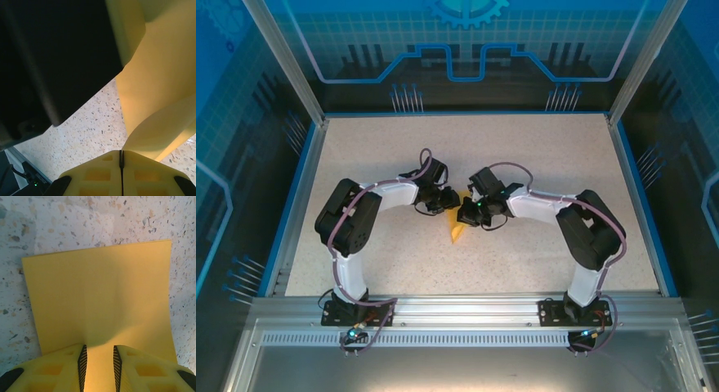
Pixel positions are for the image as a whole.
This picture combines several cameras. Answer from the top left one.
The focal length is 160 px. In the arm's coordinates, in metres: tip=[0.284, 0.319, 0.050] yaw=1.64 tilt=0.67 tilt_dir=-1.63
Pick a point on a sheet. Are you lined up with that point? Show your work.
Sheet: pixel (172, 81)
Where the gripper would land if lowered straight down: (152, 131)
Offset right in the image ≈ 0.011 m
Offset up in the image ≈ 0.039 m
Image right, in the arm's axes = (cos(yaw), sin(yaw)) = (cos(1.64), sin(1.64)) = (-0.069, 0.998)
Image up, in the arm's axes = (-sin(yaw), cos(yaw)) = (-0.998, -0.069)
Move = offset right × image right + offset up × image up = 0.011 × (-0.069, 0.998) + 0.039 × (-0.998, -0.069) = (-0.040, 0.008) m
Target = tip + move = (0.284, 0.319) + (-0.040, 0.008) = (0.244, 0.327) m
Distance to move = √((-0.040)² + 0.008²) = 0.041 m
Lined up (within 0.02 m)? 0.041 ≥ 0.02, so no
